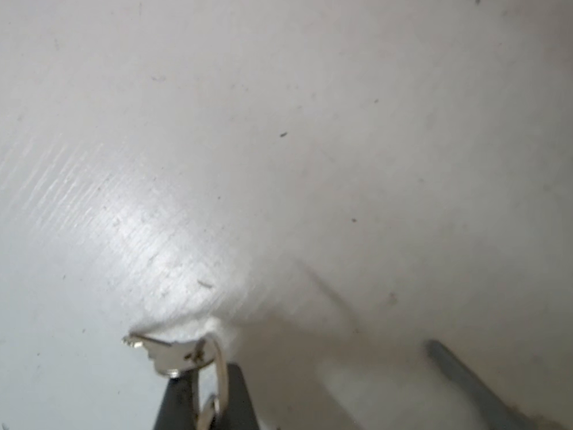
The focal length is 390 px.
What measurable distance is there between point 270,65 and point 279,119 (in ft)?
0.045

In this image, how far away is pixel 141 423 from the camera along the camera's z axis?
12.0 cm

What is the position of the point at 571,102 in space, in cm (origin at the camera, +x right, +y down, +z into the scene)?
(6.1, -2.4, 9.7)

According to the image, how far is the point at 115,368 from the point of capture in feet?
0.389

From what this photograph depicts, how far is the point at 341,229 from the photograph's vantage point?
0.106 m

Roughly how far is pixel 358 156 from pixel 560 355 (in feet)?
0.194

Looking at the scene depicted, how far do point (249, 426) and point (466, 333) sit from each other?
57 mm

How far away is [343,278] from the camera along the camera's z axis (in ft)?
0.353

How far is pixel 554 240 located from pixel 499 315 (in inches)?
0.78

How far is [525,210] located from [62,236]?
4.97 inches

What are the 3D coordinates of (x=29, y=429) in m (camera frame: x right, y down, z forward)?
(-0.088, 0.069, 0.125)

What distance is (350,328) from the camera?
10.9 centimetres

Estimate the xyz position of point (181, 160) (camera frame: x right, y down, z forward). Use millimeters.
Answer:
(-31, -15, 108)

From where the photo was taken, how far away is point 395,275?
0.106 m

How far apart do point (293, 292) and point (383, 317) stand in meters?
0.022

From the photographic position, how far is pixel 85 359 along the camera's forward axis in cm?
11.9

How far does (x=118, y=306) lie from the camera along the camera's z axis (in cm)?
11.6

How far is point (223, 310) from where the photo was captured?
112 millimetres
